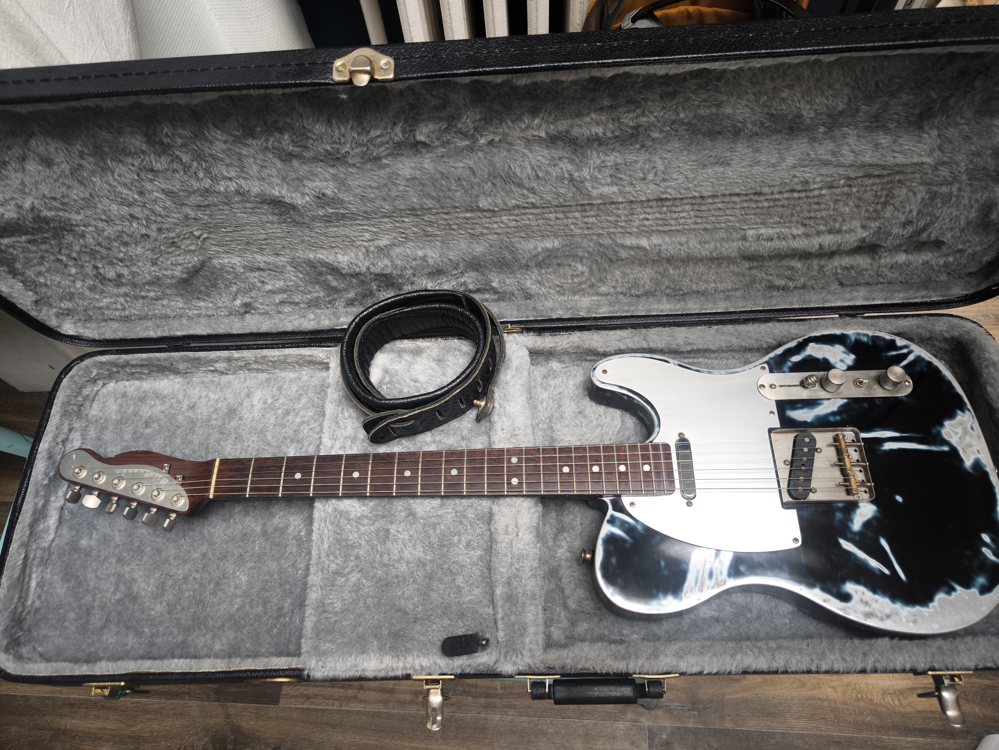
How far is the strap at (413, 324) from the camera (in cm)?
75.6
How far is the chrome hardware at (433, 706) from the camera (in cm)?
62.8
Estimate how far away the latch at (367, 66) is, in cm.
45.7
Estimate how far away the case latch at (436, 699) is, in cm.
62.8
